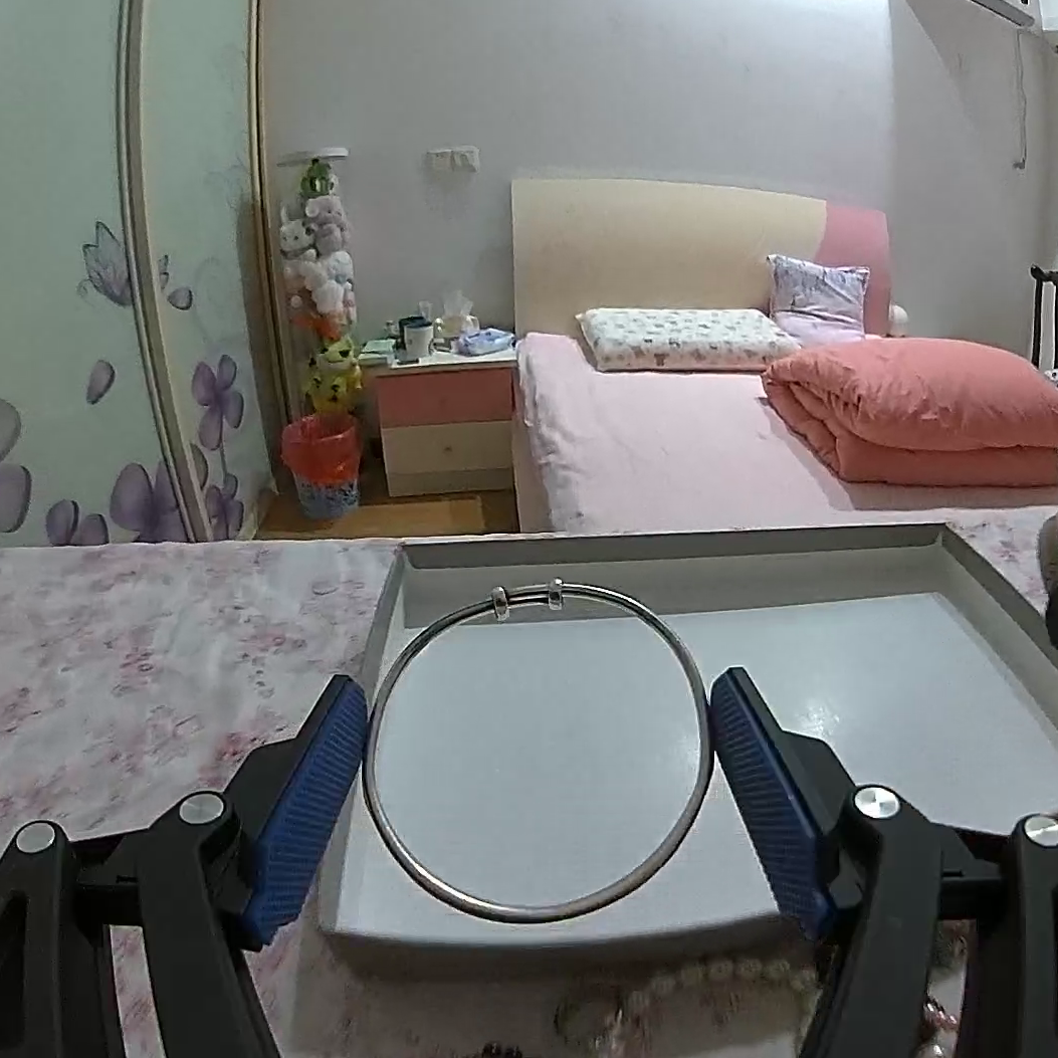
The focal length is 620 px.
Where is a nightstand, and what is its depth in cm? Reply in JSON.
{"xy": [443, 412], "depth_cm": 194.0}
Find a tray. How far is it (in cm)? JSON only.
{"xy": [539, 743], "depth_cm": 24.0}
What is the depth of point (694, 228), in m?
1.968
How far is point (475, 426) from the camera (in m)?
1.963
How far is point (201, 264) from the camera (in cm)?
145.3
